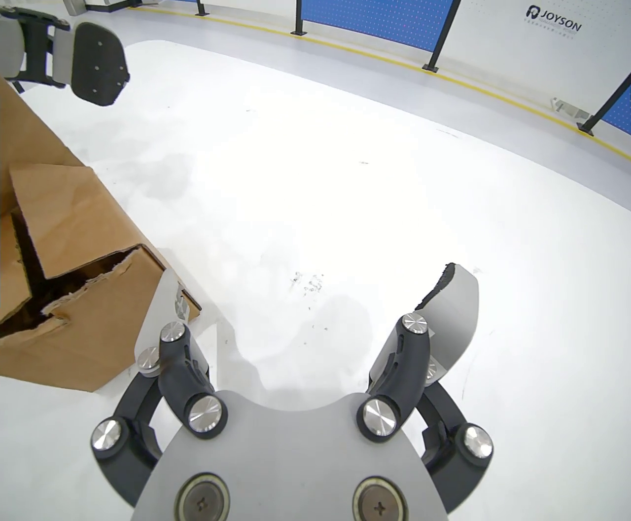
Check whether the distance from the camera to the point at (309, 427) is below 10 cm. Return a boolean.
True
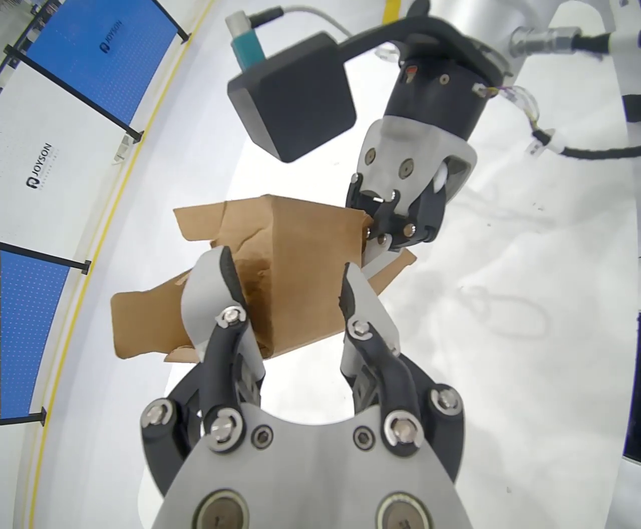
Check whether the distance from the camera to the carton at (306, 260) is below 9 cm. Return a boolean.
False
